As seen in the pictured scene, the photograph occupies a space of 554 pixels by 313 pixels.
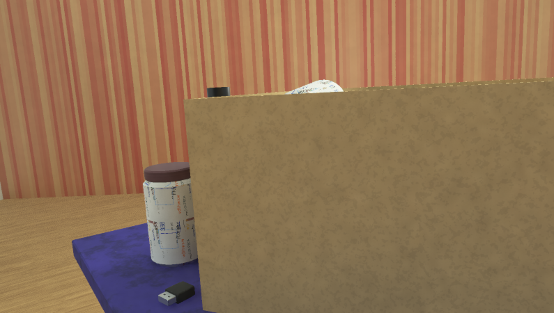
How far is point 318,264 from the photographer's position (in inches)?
14.29

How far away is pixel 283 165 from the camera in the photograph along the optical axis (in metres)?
0.359

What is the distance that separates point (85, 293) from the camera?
1.855 meters

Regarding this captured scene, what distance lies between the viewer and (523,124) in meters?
0.283

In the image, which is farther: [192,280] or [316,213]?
[192,280]

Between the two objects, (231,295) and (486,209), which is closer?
(486,209)

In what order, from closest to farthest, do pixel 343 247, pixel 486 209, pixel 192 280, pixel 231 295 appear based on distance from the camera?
pixel 486 209
pixel 343 247
pixel 231 295
pixel 192 280

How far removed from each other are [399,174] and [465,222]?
0.060 m

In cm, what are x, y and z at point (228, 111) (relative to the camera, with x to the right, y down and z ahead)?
(-4.4, -4.1, 37.0)

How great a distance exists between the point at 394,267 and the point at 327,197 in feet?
0.262

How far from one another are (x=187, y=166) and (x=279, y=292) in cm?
22.5

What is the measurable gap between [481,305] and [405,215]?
89 millimetres

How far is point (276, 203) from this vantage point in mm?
368

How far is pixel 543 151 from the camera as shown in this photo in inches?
11.08

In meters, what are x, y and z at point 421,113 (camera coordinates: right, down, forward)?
(0.110, -0.033, 0.308)

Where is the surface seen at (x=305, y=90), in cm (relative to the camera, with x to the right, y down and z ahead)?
(3.5, -8.1, 48.8)

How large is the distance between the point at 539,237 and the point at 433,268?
0.258 feet

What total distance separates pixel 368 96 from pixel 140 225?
529mm

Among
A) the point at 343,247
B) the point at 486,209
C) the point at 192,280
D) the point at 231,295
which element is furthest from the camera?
the point at 192,280

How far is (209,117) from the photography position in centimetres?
37.9

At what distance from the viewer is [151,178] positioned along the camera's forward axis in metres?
0.515

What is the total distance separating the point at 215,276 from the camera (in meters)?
0.409

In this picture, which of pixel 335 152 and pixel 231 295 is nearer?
pixel 335 152
